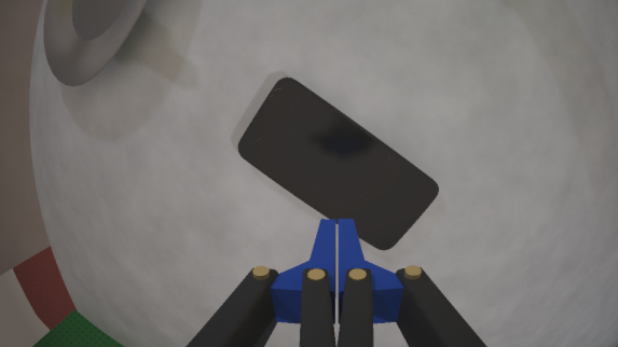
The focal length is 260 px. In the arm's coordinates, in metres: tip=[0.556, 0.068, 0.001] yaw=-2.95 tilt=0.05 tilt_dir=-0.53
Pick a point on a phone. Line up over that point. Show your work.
Phone: pixel (335, 164)
Where the gripper would land: (341, 174)
Gap right in the picture ≈ -0.004 m
Gap up in the picture ≈ 0.008 m
Picture right, in the arm's axes = (cos(yaw), sin(yaw)) = (cos(-2.95), sin(-2.95)) = (-0.982, -0.190)
Picture up, in the arm's axes = (-sin(yaw), cos(yaw)) = (0.190, -0.982)
Move = gap right × picture right + gap up × picture up = -0.004 × (-0.982, -0.190) + 0.008 × (0.190, -0.982) = (0.005, -0.007) m
New position = tip + move = (0.556, 0.068) + (0.005, -0.007) = (0.561, 0.061) m
Distance to move = √(0.005² + (-0.007)²) = 0.009 m
Lined up already (within 0.02 m)? 0.009 < 0.02, so yes
